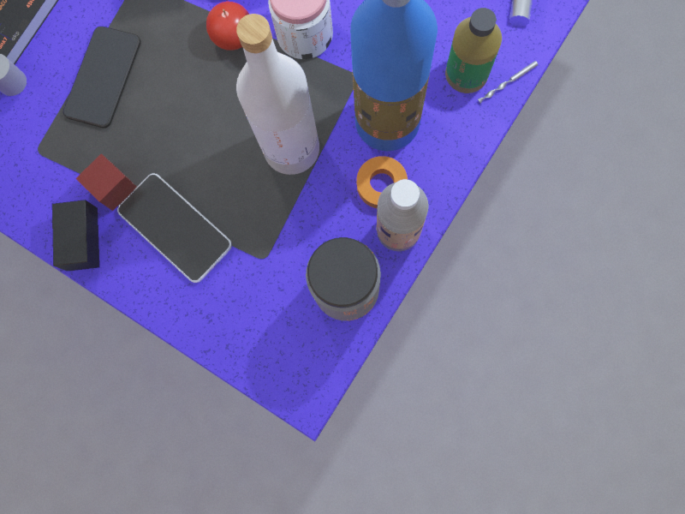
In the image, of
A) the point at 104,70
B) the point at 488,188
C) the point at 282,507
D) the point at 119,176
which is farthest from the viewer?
the point at 488,188

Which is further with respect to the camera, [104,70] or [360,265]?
[104,70]

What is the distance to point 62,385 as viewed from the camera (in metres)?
1.71

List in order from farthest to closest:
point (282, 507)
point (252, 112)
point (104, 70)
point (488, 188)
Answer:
point (488, 188), point (282, 507), point (104, 70), point (252, 112)

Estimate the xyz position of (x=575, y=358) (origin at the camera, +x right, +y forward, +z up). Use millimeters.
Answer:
(586, 1667, -255)

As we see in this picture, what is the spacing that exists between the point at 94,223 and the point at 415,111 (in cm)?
44.1

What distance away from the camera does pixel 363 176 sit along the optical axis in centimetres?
86.4

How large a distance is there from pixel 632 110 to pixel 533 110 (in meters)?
0.27

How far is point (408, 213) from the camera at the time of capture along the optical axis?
0.73 m

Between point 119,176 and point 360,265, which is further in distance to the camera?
point 119,176

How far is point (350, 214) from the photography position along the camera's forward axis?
875 mm

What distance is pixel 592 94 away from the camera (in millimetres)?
1802

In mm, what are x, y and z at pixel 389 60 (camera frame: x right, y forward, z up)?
(46, 654, 194)

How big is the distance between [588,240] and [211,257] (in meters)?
1.19

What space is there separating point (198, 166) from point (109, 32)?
23.6cm

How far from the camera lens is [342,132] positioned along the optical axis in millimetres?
898

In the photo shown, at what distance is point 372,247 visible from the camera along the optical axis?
865 millimetres

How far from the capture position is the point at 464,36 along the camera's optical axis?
2.622 feet

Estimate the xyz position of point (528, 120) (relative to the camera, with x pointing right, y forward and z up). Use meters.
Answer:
(0.504, 1.795, 0.370)

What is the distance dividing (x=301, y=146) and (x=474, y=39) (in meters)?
0.24

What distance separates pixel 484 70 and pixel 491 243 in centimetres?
93.6

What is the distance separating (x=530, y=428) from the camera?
1.64m
